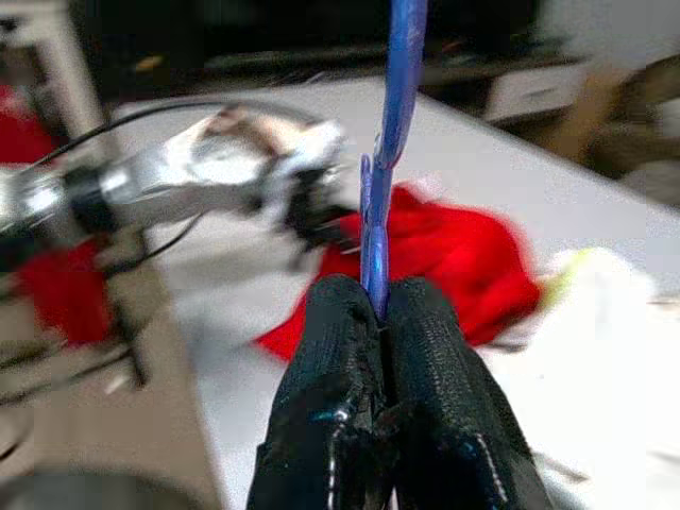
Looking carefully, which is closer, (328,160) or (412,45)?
(412,45)

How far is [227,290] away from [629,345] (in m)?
0.392

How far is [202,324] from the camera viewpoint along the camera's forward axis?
460mm

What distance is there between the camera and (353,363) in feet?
0.210

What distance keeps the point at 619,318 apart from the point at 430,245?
0.516 feet

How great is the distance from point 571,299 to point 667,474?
0.135m

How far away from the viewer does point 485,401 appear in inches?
2.40

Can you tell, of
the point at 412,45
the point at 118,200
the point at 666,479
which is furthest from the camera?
the point at 118,200

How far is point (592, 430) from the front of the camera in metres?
0.244

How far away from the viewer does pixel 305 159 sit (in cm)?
34.6

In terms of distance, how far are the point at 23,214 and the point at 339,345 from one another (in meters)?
0.339

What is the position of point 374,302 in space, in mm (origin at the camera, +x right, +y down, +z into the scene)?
(8, 11, 92)

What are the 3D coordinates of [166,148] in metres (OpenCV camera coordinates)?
(-0.137, -0.082, 0.341)

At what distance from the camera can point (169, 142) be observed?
0.344 meters

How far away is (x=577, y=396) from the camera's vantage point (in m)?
0.262

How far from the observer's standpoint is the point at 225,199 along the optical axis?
351mm

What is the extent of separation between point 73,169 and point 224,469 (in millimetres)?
266

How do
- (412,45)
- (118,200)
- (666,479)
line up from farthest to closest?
1. (118,200)
2. (666,479)
3. (412,45)

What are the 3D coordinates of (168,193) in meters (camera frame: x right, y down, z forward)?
(-0.135, -0.045, 0.339)

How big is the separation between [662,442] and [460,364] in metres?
0.251

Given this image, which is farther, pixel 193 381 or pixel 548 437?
pixel 193 381

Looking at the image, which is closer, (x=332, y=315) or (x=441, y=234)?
(x=332, y=315)

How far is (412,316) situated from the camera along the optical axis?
0.078 meters
